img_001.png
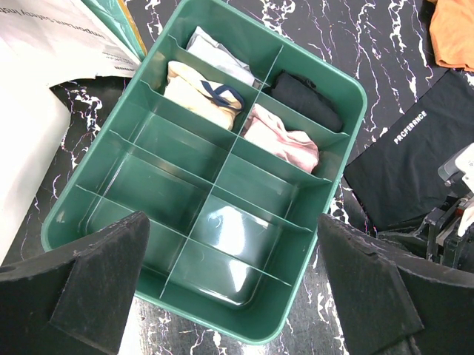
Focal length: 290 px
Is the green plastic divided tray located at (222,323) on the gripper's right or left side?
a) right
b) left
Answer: b
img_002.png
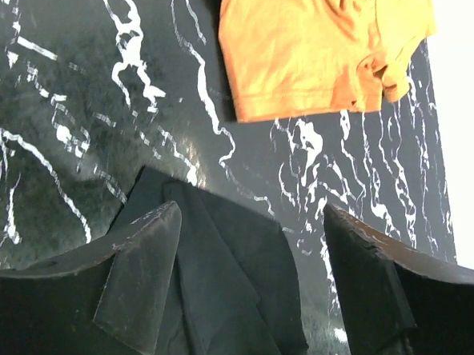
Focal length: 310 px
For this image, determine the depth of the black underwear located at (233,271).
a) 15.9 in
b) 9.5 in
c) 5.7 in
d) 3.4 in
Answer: b
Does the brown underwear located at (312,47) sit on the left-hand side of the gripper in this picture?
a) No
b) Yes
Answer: a
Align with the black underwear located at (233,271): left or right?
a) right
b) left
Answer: b
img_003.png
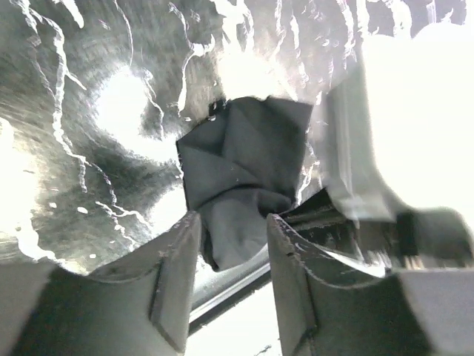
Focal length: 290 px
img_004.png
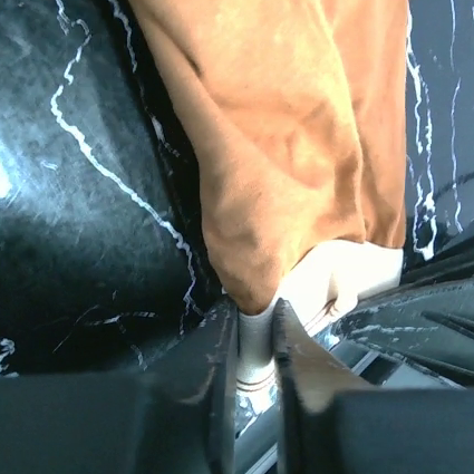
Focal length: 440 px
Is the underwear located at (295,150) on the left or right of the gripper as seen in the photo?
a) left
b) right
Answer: b
